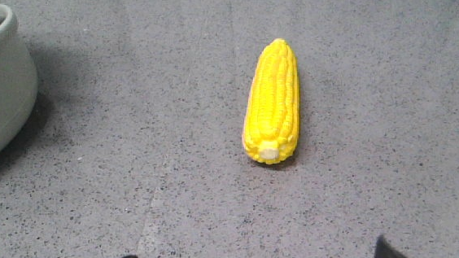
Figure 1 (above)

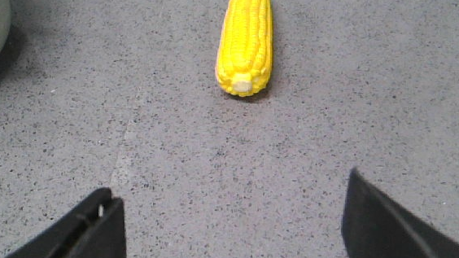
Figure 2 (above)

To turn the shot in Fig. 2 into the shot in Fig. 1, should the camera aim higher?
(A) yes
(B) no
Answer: (A)
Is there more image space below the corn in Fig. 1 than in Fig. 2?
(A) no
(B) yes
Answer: (A)
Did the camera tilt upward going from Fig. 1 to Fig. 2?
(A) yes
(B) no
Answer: (B)
